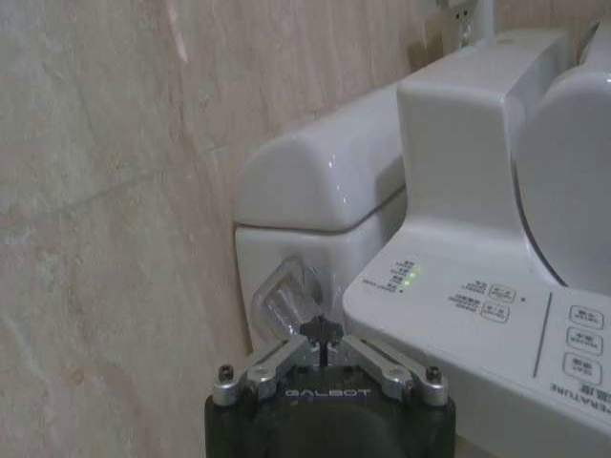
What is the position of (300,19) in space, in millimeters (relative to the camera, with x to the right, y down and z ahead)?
(-10, -268, 516)

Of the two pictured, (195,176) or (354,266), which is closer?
(354,266)

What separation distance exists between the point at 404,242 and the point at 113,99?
30.4 cm

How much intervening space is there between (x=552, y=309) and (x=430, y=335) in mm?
76

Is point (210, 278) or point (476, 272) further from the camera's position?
point (210, 278)

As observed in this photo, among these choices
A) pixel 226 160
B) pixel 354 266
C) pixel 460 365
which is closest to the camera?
pixel 460 365

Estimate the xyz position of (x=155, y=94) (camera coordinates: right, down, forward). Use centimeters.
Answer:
(-16.8, -11.7, 34.7)

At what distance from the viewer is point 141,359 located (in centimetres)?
31.6

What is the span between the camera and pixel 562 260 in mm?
206

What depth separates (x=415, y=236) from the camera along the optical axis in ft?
0.86

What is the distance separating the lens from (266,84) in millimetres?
461

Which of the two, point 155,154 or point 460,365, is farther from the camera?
point 155,154

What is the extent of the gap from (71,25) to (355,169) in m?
0.29

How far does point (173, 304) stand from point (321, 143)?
0.678ft

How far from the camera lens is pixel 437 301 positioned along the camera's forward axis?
205 millimetres

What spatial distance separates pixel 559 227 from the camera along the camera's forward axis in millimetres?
205

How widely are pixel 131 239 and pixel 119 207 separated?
0.03 m

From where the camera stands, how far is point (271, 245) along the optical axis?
1.105 ft

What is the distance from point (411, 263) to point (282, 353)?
5.00 inches

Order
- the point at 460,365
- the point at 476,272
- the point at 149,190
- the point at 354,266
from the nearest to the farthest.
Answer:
the point at 460,365
the point at 476,272
the point at 354,266
the point at 149,190

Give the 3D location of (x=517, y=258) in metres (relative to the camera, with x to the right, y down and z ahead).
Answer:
(0.153, 0.013, 0.222)

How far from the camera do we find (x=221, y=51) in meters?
0.41

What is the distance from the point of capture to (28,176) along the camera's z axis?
26.8 cm
